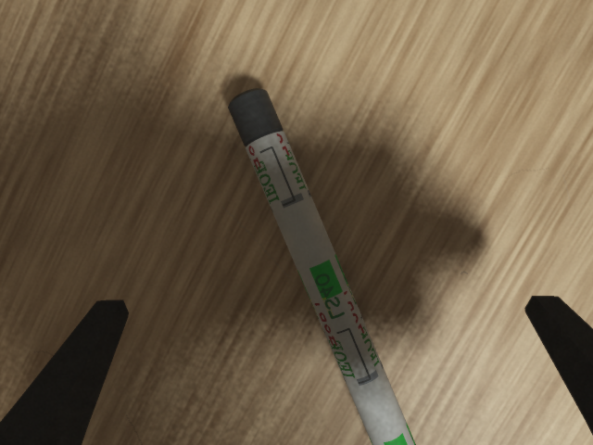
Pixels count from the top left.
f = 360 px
**For this image, determine the depth of the marker at pixel (319,267). Roughly is fine. Spell it out.**
ten centimetres

**How much is the distance from the spot at (471,267) to the marker at pixel (319,267)? Roughly is fine. Spell it out.**
five centimetres

**how far is it the spot at (451,69) to the spot at (514,172)
Roughly is fine. Spell it out.**
four centimetres

**what depth is the spot at (565,65) at
Roughly is fine. Spell it out.**
eleven centimetres

**Let me know whether the spot at (103,240) is farther from the camera than 20 centimetres. Reply YES or NO.**
NO

**From where this photo was taken, how far away is the spot at (514,172)? Roughly is fine. Spell it out.**
eleven centimetres

**Give an estimate of the distance between the spot at (388,291) and the spot at (63,205). Roughly is fine. Spell it out.**
eleven centimetres

**what is distance of the spot at (63,205) to the camera
Roughly is fine. Spell it out.**
twelve centimetres

